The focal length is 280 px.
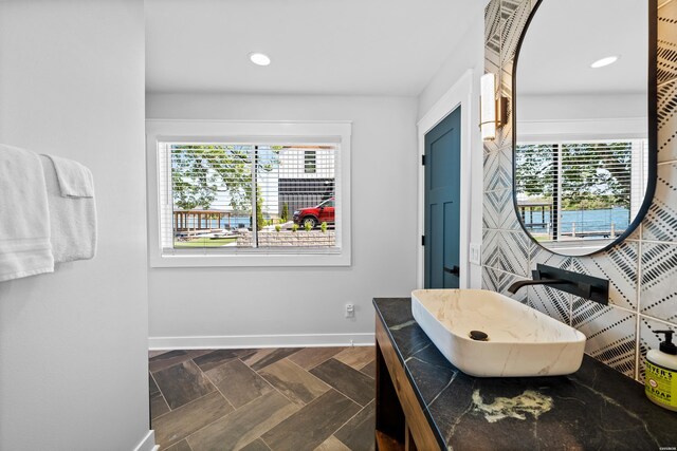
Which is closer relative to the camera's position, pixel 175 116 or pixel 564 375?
pixel 564 375

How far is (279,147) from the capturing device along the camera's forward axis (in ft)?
8.76

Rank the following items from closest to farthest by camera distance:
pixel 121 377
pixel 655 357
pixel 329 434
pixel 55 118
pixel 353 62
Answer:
pixel 655 357
pixel 55 118
pixel 121 377
pixel 329 434
pixel 353 62

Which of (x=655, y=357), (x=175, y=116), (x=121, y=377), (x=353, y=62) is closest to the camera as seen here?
(x=655, y=357)

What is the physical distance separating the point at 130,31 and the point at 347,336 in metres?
2.64

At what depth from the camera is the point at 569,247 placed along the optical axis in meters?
1.01

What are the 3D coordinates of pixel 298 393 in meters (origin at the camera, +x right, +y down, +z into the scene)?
(-0.28, 1.18, 1.99)

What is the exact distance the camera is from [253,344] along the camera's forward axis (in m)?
2.66

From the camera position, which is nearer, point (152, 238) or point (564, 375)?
point (564, 375)

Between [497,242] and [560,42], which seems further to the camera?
[497,242]

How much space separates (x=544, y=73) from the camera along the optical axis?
1.10 metres

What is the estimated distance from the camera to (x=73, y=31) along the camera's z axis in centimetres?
107

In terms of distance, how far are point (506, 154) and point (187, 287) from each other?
2.71m

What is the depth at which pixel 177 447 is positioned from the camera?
1545mm

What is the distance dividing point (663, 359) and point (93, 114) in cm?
197

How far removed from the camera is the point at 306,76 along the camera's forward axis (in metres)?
2.28

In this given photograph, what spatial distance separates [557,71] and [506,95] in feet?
0.93

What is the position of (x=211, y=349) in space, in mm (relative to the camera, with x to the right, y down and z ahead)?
(-1189, 1155, 2635)

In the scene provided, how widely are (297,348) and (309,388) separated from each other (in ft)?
2.04

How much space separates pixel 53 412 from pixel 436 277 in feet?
7.22

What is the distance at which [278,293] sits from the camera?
266 cm

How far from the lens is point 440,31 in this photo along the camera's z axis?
68.0 inches

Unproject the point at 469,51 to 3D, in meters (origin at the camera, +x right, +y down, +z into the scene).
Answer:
(0.78, -1.05, 1.69)
